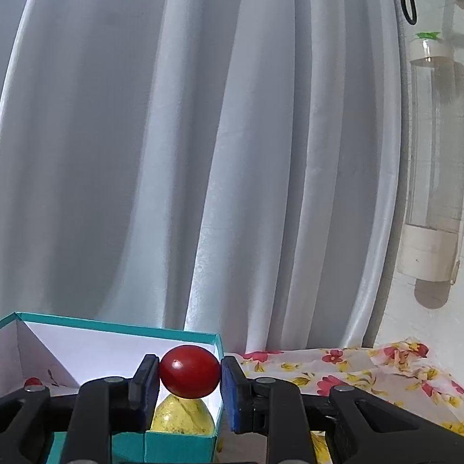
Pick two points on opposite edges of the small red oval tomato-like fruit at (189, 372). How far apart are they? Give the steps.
Physical size ≈ 2.1 cm
Edge pixels: (189, 344), (189, 398)
Size in pixels = 398 − 344 = 54 px
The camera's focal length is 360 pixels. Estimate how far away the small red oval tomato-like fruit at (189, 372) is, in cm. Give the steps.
Distance from the camera = focal length × physical size ÷ size in pixels = 360 × 2.1 ÷ 54 = 14.0 cm
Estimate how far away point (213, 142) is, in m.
0.53
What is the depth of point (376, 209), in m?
0.61
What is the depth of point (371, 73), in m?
0.55
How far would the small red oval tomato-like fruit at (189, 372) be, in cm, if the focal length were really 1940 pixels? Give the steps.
Distance from the camera = focal length × physical size ÷ size in pixels = 1940 × 2.1 ÷ 54 = 75.4 cm
